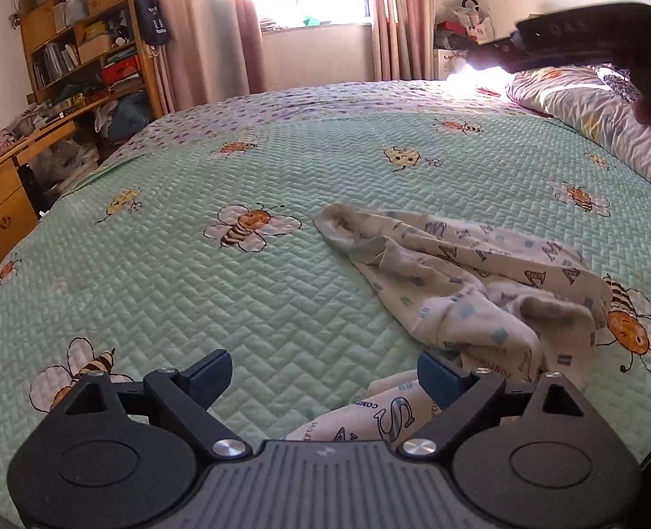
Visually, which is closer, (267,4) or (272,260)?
(272,260)

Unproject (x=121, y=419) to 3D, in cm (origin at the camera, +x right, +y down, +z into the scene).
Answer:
(-5.0, 3.7, 6.1)

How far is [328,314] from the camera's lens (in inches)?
11.76

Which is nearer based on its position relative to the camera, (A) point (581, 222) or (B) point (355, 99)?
(A) point (581, 222)

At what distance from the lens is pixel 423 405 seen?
0.653 feet

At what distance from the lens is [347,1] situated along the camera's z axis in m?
2.23

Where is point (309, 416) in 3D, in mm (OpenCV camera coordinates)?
(-12, 112, 223)

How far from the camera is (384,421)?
19.3cm

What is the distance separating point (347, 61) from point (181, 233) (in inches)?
91.69

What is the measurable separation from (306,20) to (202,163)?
247.3 centimetres

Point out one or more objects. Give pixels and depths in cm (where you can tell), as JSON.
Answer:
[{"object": "crumpled garment", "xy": [472, 289]}, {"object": "bed", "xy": [234, 289], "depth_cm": 33.8}]

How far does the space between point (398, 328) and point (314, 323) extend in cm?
7.7

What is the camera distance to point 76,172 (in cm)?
156.6

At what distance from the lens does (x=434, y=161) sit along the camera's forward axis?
1.853ft

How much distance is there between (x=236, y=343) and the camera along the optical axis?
0.914 ft

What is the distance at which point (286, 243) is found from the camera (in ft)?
1.30

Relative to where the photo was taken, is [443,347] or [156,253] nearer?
[443,347]

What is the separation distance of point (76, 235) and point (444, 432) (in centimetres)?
68.2
